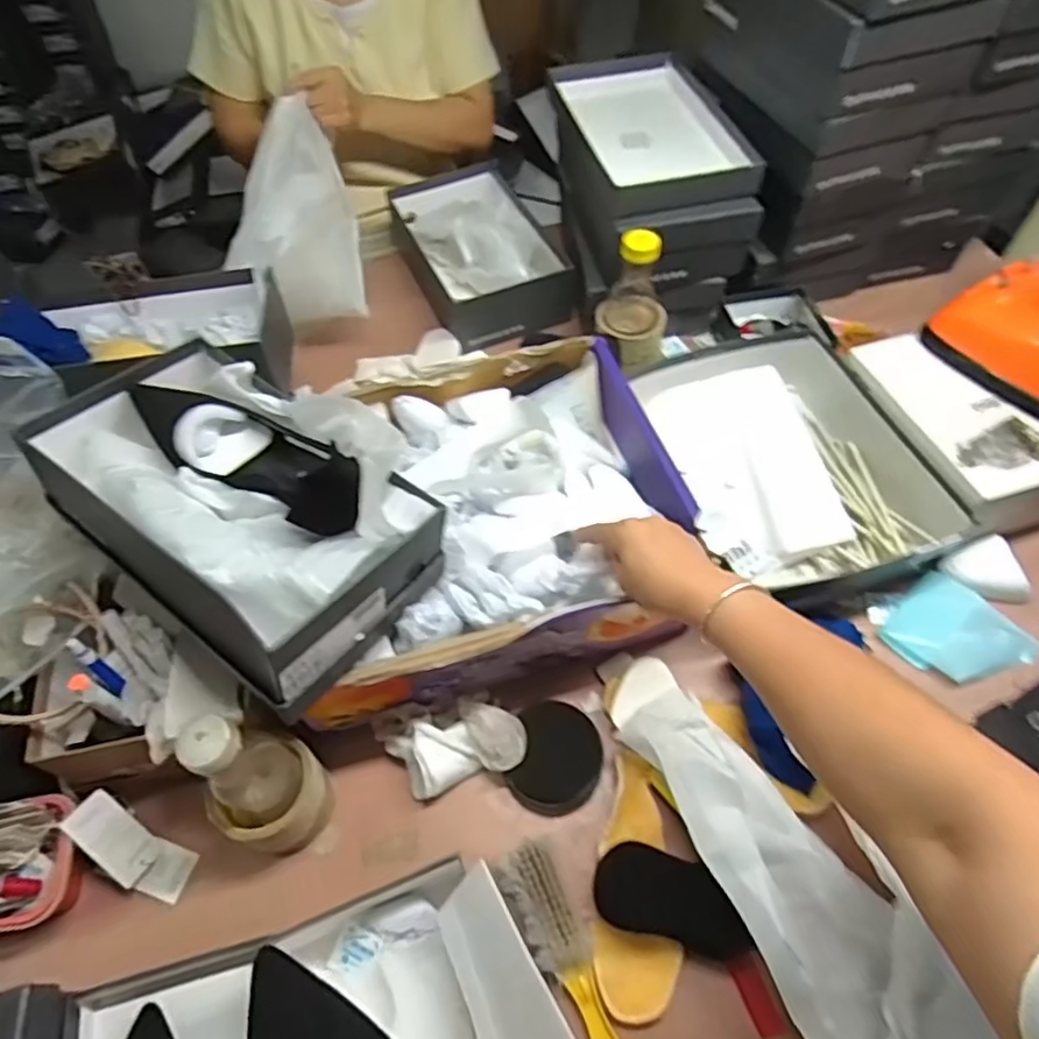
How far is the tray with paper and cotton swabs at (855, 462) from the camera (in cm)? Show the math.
Opposite edges: (692, 354), (886, 586)
Real size across the line of sight ≈ 34.2 cm
Apparent size = √((886 − 692)² + (586 − 354)²) = 302 px
Focal length ≈ 680 px
Depth = focal length × real size / apparent size = 680 × 34.2 / 302 = 77.0 cm
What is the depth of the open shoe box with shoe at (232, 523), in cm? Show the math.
Opposite edges: (119, 372), (388, 633)
Real size across the line of sight ≈ 31.2 cm
Apparent size = √((388 − 119)² + (633 − 372)²) = 375 px
Depth = focal length × real size / apparent size = 680 × 31.2 / 375 = 56.6 cm
